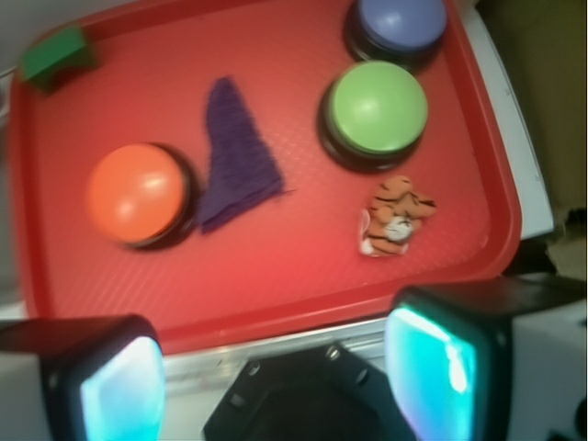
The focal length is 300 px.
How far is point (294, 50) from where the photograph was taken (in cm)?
29.8

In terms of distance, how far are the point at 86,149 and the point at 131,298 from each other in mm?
153

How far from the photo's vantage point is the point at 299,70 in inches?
11.63

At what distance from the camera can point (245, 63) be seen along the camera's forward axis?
29.6 centimetres

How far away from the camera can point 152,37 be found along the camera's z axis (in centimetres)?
29.9

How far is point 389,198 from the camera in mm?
264

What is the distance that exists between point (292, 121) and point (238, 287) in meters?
0.164

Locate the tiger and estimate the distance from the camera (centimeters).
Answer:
(398, 215), 26.4 centimeters

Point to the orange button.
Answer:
(138, 194)

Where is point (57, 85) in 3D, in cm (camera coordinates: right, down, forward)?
(-23.2, -14.5, 29.6)

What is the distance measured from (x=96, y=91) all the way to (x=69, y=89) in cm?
3.2

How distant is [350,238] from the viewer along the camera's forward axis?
0.913 ft

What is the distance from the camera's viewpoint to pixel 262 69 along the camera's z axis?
296mm

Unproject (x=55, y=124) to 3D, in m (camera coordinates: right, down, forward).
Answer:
(-0.228, -0.102, 0.292)

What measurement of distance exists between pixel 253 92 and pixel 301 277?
0.183 m

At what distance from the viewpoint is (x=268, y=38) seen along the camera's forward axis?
299 mm
